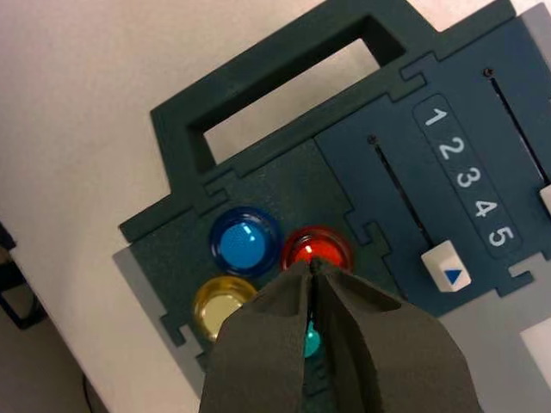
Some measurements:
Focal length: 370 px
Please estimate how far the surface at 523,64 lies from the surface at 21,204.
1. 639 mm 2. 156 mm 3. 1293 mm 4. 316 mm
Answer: 4
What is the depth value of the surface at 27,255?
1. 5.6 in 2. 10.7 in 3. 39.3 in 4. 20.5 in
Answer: 2
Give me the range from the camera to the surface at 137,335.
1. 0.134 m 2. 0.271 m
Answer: 2
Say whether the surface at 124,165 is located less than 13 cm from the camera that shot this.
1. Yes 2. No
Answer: 2
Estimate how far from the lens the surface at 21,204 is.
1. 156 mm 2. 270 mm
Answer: 2
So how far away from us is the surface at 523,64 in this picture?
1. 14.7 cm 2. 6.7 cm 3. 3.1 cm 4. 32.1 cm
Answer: 1
